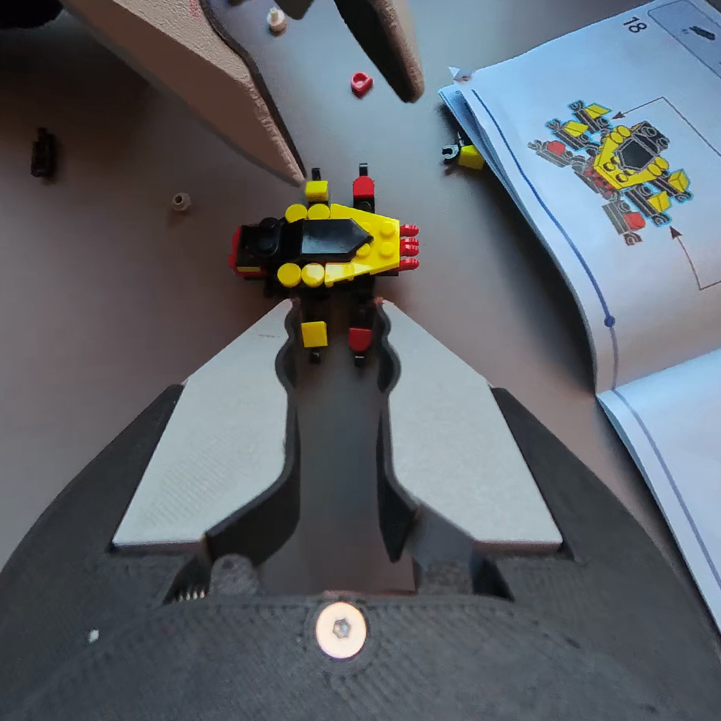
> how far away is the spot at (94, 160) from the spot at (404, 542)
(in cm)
20 centimeters
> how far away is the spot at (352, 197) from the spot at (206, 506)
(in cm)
13 centimeters
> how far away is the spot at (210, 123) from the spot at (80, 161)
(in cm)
13 centimeters
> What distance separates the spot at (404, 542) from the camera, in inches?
3 inches
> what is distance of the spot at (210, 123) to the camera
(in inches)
4 inches
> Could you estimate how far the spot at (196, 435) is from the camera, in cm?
8 centimeters
